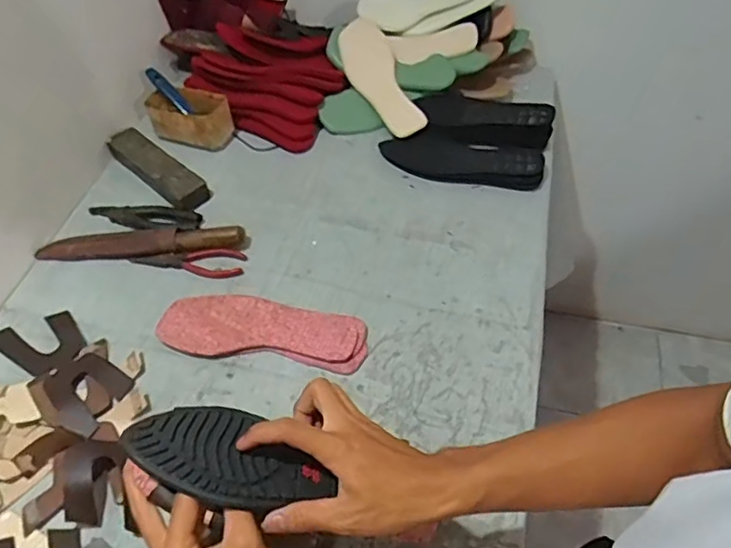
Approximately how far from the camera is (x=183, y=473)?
0.436m

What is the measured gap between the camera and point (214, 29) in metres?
1.098

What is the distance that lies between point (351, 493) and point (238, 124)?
734mm

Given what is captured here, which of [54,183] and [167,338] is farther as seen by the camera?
[54,183]

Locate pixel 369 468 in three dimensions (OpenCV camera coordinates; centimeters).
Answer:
(0.4, 13.9, 42.9)

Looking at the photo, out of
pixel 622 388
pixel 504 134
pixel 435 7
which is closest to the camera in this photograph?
pixel 504 134

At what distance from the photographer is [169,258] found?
84.5 centimetres

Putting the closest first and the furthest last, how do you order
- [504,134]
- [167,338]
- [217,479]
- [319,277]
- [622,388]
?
1. [217,479]
2. [167,338]
3. [319,277]
4. [504,134]
5. [622,388]

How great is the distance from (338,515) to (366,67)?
2.620ft

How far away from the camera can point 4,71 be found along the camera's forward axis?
0.771 metres

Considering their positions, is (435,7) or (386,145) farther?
(435,7)

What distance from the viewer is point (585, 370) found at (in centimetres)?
148.8

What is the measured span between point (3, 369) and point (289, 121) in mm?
541

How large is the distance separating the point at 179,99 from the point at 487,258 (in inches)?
21.94

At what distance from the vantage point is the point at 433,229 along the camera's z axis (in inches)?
34.53

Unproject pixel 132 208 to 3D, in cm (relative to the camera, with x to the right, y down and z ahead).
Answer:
(-33.6, -9.4, 89.8)

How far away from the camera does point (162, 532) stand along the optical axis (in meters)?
0.437

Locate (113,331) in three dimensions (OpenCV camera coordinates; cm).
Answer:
(-31.7, 7.3, 77.9)

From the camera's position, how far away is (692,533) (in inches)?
12.36

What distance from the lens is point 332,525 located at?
1.389 ft

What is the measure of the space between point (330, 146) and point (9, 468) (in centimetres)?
61.7

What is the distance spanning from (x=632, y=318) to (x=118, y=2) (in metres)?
1.340

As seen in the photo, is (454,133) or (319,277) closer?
(319,277)
